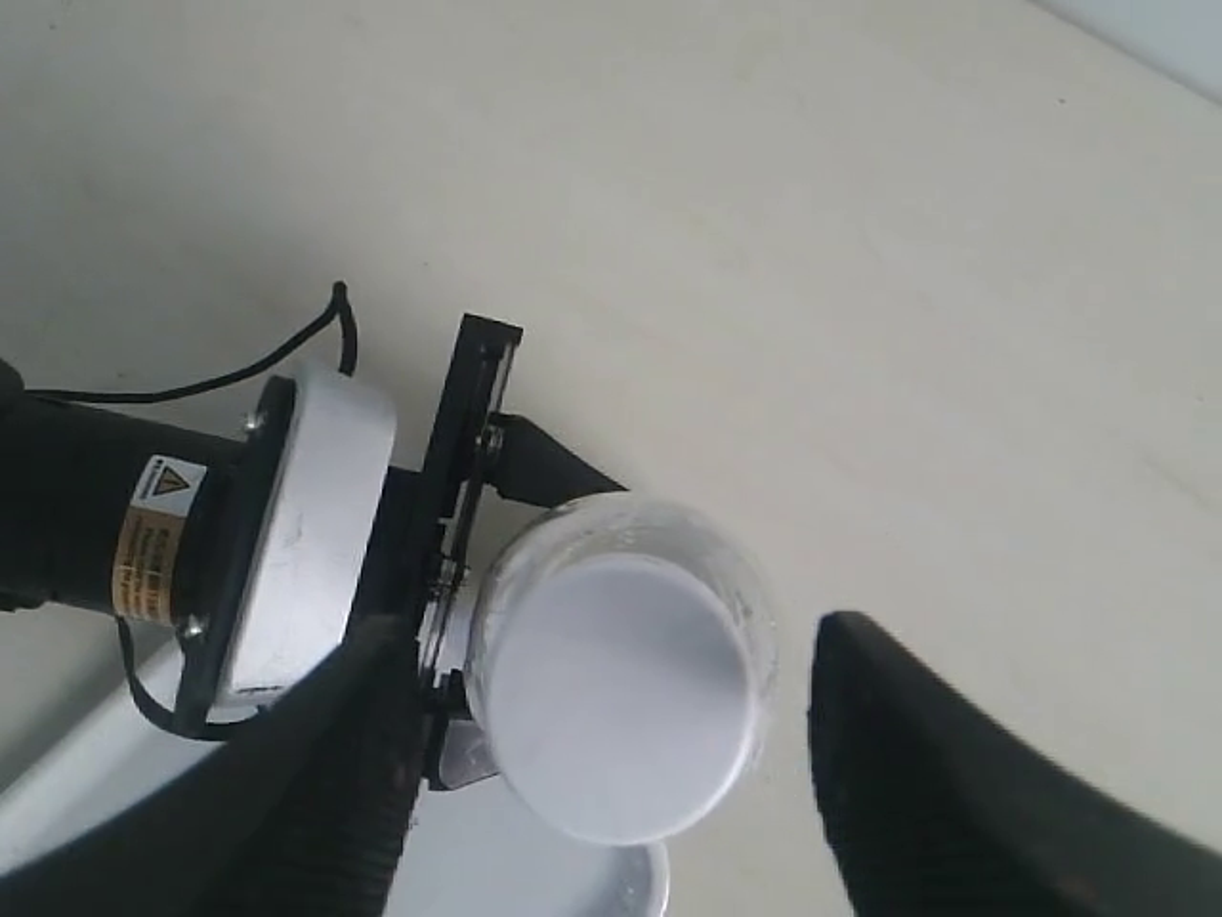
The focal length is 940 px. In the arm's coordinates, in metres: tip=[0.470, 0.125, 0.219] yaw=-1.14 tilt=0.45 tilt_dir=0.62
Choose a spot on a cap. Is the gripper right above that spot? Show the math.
Cap: at (615, 698)
Spot straight below the gripper: (623, 680)
Gap right in the picture: about -0.001 m
Gap up in the picture: about -0.003 m
Picture right, in the arm's axes = (cos(yaw), sin(yaw)) = (cos(-1.14), sin(-1.14)) = (0.418, -0.909)
Picture up, in the arm's axes = (-sin(yaw), cos(yaw)) = (0.909, 0.418)
Move = gap right * picture right + gap up * picture up = -0.001 * (0.418, -0.909) + (-0.003) * (0.909, 0.418) = (-0.003, 0.000) m
Goal = tip + move = (0.470, 0.125) + (-0.003, 0.000) = (0.467, 0.125) m
Distance to move = sqrt((-0.003)^2 + 0.000^2) = 0.003 m
Lined up (within 0.02 m)? 0.003 < 0.02, so yes
